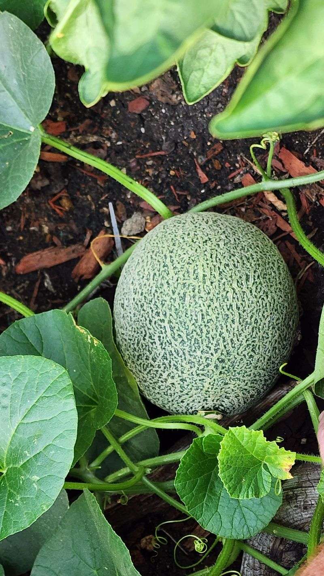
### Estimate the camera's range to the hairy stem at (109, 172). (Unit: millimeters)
629

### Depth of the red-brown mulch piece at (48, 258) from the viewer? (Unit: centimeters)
69.1

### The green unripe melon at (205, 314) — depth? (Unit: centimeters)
54.0

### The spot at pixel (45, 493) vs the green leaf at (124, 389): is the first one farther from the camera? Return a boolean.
false

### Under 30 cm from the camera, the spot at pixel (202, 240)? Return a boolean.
false

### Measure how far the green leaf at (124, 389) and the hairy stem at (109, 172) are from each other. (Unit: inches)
6.6

